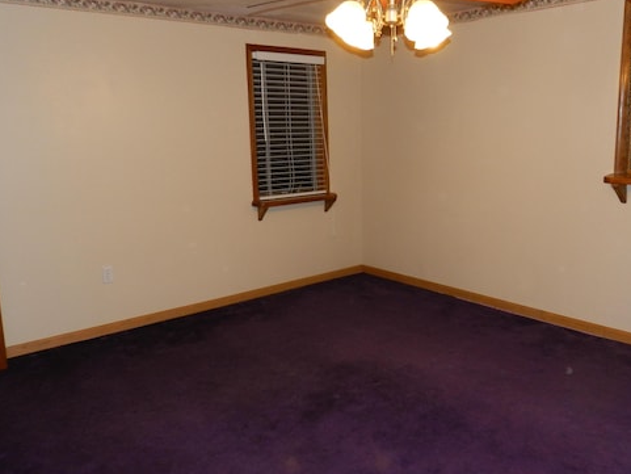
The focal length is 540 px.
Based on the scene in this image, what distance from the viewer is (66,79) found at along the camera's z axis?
12.4 feet

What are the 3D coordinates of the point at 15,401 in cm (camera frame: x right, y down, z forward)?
(-168, 92, 321)

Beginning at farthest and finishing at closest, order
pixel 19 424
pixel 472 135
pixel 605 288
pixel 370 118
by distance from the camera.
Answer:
pixel 370 118, pixel 472 135, pixel 605 288, pixel 19 424

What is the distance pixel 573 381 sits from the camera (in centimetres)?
311

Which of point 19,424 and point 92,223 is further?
point 92,223

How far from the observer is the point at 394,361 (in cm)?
350

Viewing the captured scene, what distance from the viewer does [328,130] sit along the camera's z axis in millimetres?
5138

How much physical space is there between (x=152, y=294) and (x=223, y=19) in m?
2.25

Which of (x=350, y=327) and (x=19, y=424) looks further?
(x=350, y=327)

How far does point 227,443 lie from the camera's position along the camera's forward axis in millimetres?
2699

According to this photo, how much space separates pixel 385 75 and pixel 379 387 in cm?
304

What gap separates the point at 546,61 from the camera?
377 centimetres

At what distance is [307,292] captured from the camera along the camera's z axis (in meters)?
5.04

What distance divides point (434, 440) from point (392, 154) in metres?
3.04

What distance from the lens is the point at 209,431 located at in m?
2.81

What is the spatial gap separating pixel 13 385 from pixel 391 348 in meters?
2.33

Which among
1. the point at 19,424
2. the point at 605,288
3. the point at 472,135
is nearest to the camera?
the point at 19,424

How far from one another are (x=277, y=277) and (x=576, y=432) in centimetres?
298

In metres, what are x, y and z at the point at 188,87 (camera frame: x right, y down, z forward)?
(-0.98, -1.16, 4.29)

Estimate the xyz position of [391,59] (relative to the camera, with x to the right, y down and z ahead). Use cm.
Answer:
(70, -163, 493)

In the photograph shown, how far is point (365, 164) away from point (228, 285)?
5.89 ft

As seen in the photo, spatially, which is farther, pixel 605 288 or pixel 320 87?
pixel 320 87

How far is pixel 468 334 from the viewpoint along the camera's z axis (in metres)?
3.88
